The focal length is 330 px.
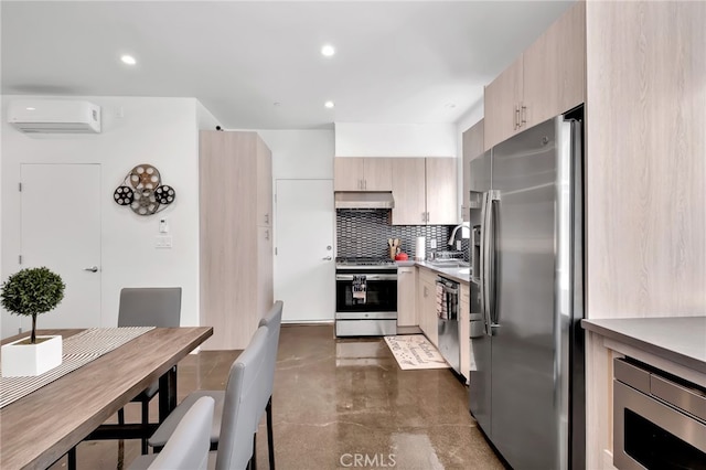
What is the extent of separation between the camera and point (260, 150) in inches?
154

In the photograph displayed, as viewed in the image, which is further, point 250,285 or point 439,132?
point 439,132

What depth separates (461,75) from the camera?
313 centimetres

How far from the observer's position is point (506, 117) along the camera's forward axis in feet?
6.66

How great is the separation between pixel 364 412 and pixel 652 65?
99.8 inches

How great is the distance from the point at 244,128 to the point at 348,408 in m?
3.97

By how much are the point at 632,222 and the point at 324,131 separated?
4113mm

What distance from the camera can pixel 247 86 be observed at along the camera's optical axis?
338 centimetres

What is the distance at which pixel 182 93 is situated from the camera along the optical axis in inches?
139

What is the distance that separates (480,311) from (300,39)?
234 centimetres

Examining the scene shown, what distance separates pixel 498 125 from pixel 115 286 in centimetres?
399

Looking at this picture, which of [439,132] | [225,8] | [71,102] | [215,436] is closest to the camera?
[215,436]

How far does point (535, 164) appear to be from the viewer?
60.5 inches

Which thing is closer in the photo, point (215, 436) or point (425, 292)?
point (215, 436)

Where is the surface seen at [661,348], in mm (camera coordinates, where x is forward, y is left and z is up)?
(1016, -940, -345)

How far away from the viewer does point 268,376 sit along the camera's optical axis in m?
1.51

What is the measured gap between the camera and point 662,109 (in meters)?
1.42

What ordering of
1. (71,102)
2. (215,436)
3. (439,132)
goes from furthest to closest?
(439,132), (71,102), (215,436)

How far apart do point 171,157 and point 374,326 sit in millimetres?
3042

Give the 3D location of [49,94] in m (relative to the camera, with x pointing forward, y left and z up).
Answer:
(3.52, 3.21, 1.49)

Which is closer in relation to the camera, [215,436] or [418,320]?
[215,436]

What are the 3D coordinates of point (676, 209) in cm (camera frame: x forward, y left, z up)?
(142, -138, 11)

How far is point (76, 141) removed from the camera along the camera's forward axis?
3.57 m
